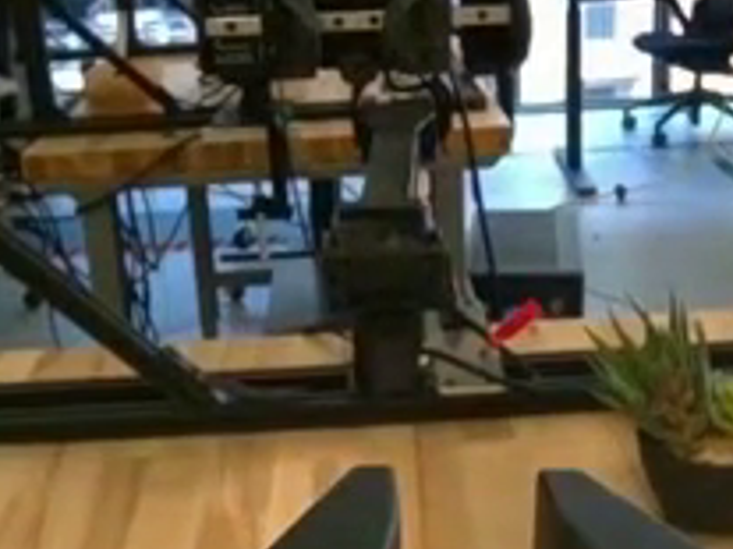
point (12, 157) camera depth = 1.83 meters
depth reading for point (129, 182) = 1.73 meters
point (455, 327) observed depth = 0.90 meters
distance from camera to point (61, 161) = 1.73 meters
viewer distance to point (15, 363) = 0.95 meters
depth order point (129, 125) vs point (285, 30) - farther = Point (129, 125)
